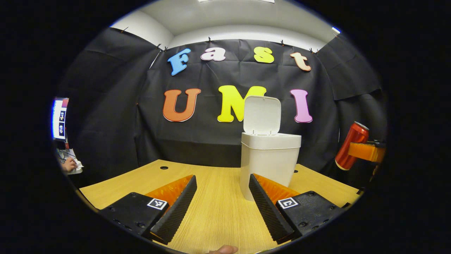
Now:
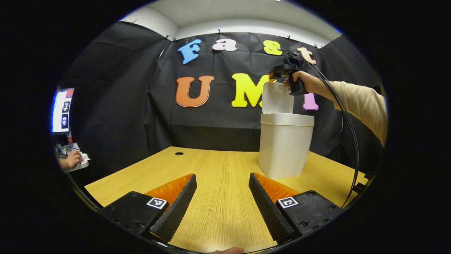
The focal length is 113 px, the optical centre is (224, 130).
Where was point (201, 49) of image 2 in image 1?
[190, 60]
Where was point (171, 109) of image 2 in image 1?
[159, 123]
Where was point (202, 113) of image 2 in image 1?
[188, 128]
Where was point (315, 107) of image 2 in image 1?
[309, 119]
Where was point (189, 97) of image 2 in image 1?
[175, 111]
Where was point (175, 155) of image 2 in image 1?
[160, 169]
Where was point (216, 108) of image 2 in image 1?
[202, 122]
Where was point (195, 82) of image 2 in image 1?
[181, 95]
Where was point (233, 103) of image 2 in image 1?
[219, 118]
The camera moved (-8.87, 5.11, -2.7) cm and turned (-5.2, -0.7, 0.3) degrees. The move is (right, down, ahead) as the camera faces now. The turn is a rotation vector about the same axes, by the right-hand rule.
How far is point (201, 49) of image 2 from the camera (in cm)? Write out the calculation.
In image 1: (190, 60)
Lens distortion: too large to triangulate
Depth ≈ 74.9 cm
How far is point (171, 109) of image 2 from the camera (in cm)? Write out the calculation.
In image 1: (159, 123)
Lens distortion: too large to triangulate
Depth ≈ 76.9 cm
